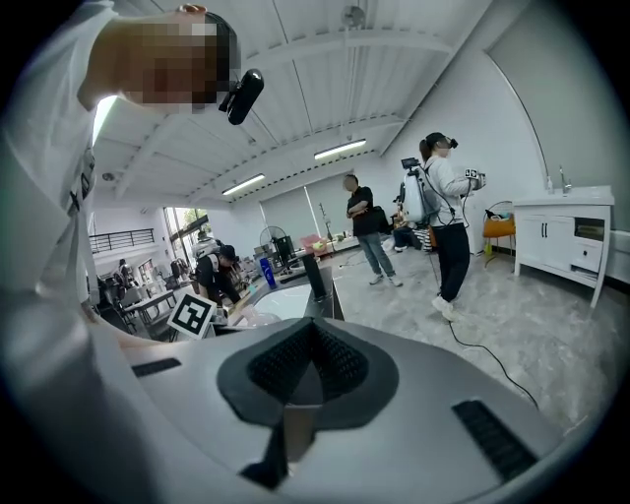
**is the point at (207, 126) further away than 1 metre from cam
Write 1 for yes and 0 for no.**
1

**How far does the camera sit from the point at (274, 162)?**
3.31 metres

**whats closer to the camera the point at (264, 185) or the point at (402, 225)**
The point at (402, 225)

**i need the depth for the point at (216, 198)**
4.09 metres

